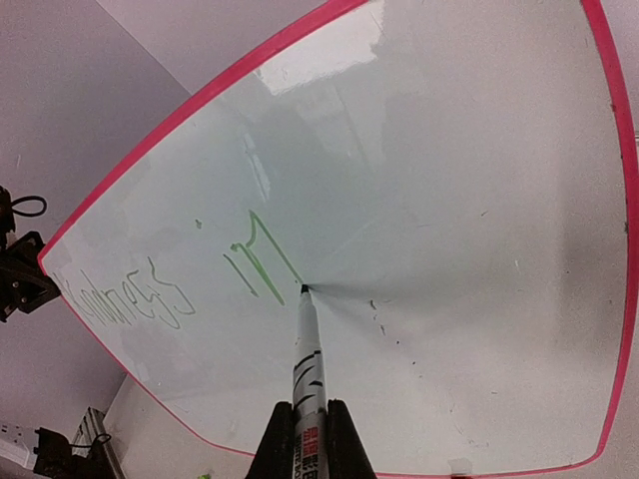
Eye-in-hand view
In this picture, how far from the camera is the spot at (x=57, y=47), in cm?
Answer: 52.2 cm
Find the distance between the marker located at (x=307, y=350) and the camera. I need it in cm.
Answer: 11.2 cm
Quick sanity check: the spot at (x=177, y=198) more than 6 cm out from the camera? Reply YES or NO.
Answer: YES
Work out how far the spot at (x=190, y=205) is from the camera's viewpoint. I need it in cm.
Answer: 14.0 cm
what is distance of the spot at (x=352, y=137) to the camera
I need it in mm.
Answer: 99 mm
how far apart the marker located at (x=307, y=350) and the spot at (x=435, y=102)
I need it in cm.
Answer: 8.7 cm
